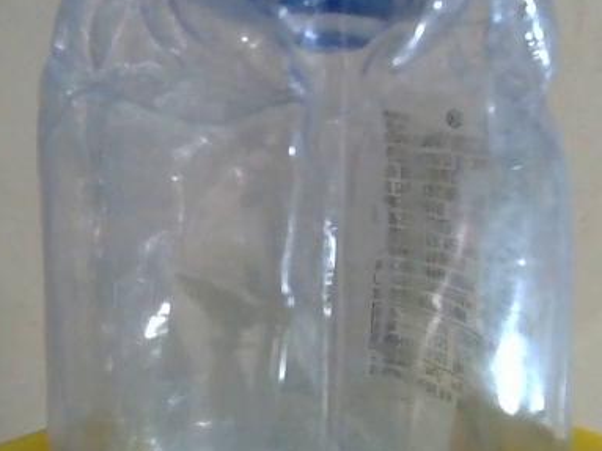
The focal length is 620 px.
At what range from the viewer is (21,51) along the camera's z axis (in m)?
0.113

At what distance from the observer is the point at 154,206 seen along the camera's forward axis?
0.114 m

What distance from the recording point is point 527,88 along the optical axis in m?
0.113

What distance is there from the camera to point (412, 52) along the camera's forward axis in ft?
0.366

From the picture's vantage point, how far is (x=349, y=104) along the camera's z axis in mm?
110

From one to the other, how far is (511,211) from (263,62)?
0.174ft

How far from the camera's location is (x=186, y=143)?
0.113 metres

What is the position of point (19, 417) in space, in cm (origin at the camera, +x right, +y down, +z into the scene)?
(-5.5, 3.7, 12.0)

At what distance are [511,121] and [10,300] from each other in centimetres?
10.0

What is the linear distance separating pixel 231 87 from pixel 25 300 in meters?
0.057

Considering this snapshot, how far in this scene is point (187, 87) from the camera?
0.113 m

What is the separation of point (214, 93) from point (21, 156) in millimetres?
39

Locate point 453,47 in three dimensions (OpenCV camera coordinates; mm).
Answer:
(28, -32, 112)

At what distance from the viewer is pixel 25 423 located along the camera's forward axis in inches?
4.73

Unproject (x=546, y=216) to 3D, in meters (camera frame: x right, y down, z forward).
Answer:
(0.045, -0.002, 0.115)

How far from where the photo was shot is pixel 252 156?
0.366 feet
